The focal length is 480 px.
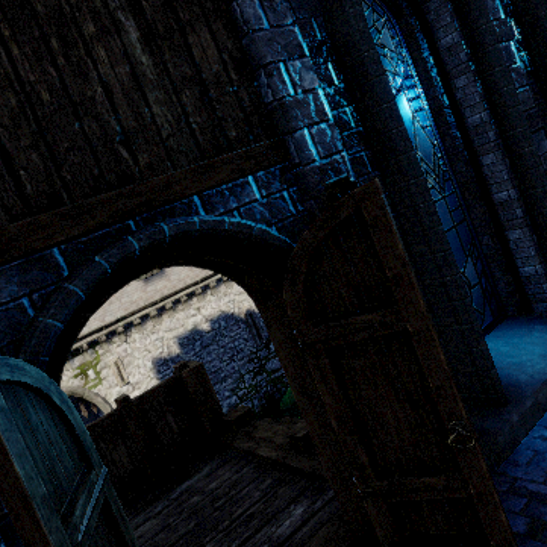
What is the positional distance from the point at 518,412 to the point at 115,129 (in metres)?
3.57

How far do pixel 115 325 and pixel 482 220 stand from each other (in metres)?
20.8

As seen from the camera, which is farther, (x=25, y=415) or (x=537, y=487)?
(x=537, y=487)

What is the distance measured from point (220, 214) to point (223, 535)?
330 cm

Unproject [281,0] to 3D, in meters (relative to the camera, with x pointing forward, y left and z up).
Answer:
(3.47, -0.03, 1.94)

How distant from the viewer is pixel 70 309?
7.78 ft

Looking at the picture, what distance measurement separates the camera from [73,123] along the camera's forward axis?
257cm

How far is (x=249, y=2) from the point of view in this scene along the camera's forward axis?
10.8 feet

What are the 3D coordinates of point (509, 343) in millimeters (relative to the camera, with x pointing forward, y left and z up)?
(4990, -2208, -664)

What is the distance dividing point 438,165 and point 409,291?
8.39ft

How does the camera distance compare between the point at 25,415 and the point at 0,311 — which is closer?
the point at 25,415

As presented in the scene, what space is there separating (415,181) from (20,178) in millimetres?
2775

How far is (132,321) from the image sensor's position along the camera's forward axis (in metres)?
24.2

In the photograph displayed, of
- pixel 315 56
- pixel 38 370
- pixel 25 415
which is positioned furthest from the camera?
pixel 315 56

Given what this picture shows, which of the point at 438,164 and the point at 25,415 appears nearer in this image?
the point at 25,415

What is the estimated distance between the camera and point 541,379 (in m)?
4.30

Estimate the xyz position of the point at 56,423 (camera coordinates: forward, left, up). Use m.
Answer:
(2.17, 1.03, -0.71)

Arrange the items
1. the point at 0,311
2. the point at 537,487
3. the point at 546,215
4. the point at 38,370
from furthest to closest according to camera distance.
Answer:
the point at 546,215 > the point at 537,487 > the point at 0,311 > the point at 38,370

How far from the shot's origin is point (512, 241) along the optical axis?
5.20 m

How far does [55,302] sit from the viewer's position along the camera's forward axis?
2327mm

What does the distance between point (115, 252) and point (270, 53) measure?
1.81 m

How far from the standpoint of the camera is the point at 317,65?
370 cm

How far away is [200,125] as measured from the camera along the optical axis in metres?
3.09
